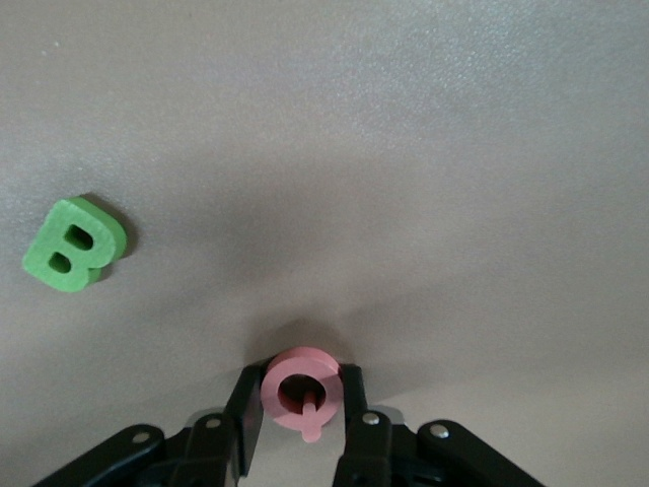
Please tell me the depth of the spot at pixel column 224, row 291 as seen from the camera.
14.8 centimeters
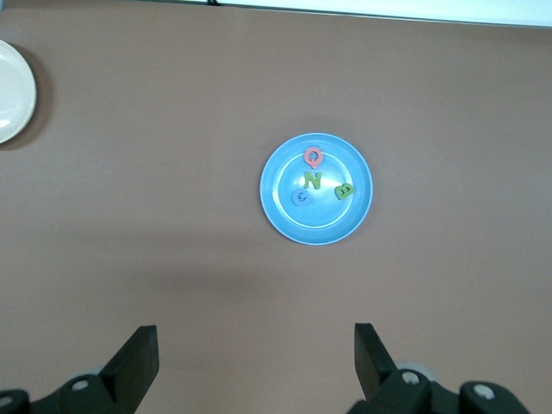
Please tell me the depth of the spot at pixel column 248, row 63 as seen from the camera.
60.8 centimeters
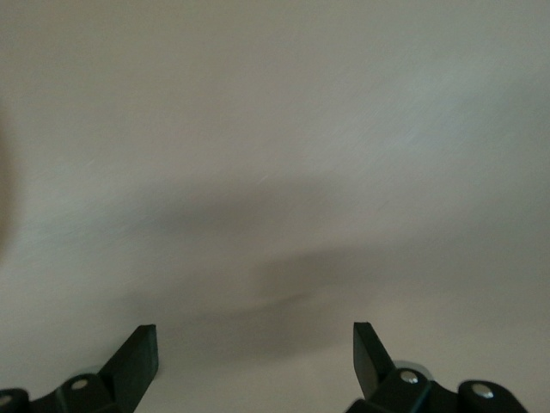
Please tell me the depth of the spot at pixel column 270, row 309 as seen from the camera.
21.2 centimeters
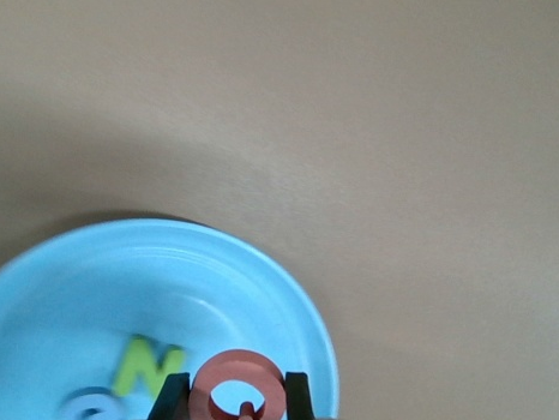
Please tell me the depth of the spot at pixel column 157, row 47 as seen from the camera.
23.2 centimeters
